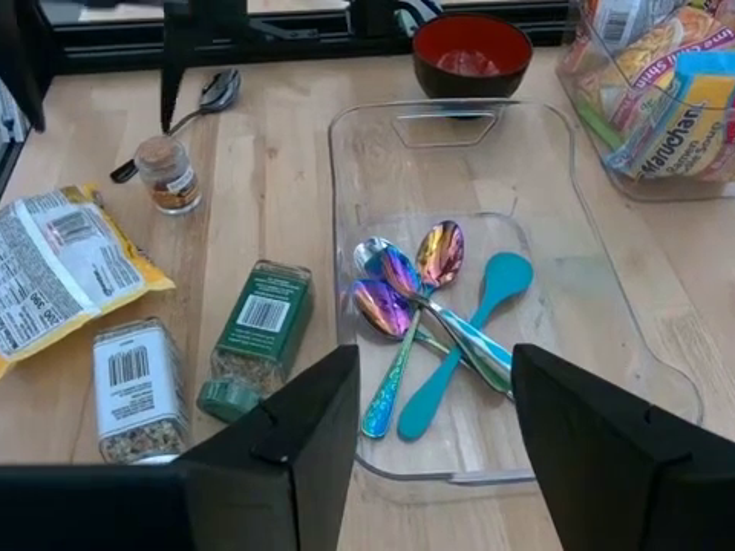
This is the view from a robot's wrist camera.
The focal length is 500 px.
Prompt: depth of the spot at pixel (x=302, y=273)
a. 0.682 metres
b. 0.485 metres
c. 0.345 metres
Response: c

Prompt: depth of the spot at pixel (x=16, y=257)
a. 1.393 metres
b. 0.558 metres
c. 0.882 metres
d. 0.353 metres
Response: d

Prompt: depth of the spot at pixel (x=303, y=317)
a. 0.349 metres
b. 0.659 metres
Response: a

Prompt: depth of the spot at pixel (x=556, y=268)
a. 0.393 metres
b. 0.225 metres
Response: a

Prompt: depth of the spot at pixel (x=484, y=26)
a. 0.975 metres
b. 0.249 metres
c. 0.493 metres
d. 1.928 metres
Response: c

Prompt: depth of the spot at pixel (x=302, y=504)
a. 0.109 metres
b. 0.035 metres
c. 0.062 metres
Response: c

